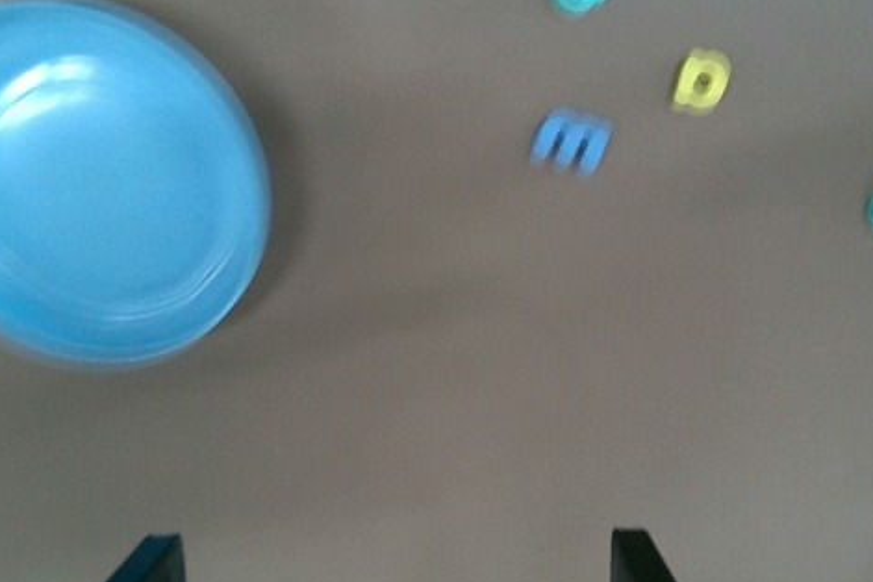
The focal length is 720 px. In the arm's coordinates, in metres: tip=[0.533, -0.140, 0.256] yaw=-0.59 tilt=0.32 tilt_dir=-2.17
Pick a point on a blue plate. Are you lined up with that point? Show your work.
Blue plate: at (67, 164)
Going straight down, the gripper lands at: (429, 198)
Gap right in the picture: about -0.197 m
Gap up in the picture: about 0.025 m
Picture right, in the arm's axes = (cos(yaw), sin(yaw)) = (cos(-0.59), sin(-0.59)) = (0.831, -0.556)
Picture up, in the arm's axes = (-sin(yaw), cos(yaw)) = (0.556, 0.831)
Move = gap right * picture right + gap up * picture up = -0.197 * (0.831, -0.556) + 0.025 * (0.556, 0.831) = (-0.150, 0.130) m
New position = tip + move = (0.533, -0.140) + (-0.150, 0.130) = (0.383, -0.010) m
Length of the move = sqrt((-0.150)^2 + 0.130^2) = 0.198 m
Lined up (within 0.02 m)? 0.198 >= 0.02, so no
